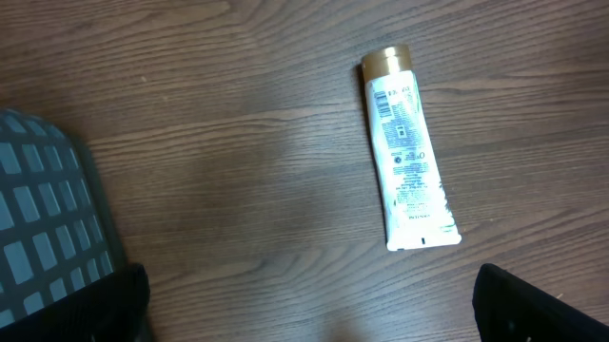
The surface at column 373, row 201 is at a depth of 34.8 cm.
The surface at column 594, row 248 sits 36.0 cm from the camera.
Going straight from the surface at column 420, row 86 to the surface at column 388, row 279 covers 22.1 cm.
From where the picture was taken, the surface at column 388, row 279 is about 35.6 cm away.
From the lens, the surface at column 420, row 86 is about 33.9 cm away.
